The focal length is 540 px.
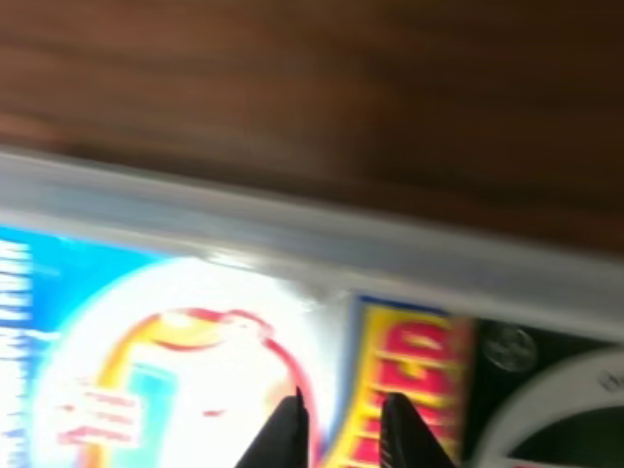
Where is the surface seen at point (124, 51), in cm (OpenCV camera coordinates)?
(-5.1, -5.0, 15.0)

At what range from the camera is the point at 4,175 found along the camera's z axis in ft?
0.519

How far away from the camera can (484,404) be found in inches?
4.93

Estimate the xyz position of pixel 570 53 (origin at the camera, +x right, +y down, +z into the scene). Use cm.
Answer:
(6.7, -4.7, 13.4)

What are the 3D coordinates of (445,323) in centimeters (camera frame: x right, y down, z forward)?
(3.1, 2.1, 12.4)

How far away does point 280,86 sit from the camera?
0.476ft

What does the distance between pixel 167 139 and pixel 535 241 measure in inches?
4.13

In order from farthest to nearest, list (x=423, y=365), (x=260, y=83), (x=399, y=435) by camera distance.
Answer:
(x=260, y=83), (x=423, y=365), (x=399, y=435)

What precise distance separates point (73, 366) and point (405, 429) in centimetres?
9.6

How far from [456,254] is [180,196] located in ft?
0.257

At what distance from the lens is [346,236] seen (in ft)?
0.480

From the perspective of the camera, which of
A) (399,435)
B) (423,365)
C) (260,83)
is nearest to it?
(399,435)

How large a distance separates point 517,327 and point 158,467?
9.6cm

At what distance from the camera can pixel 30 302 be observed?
0.449 ft

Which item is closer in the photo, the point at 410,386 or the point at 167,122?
the point at 410,386

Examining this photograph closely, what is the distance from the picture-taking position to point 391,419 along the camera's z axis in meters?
0.082

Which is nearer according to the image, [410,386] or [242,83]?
[410,386]

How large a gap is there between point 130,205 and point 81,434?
0.061 metres

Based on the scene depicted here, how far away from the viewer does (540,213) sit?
0.139 metres

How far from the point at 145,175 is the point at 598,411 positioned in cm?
13.3

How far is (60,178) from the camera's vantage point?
0.157 m

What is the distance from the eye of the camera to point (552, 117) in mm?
136

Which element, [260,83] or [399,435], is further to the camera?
[260,83]
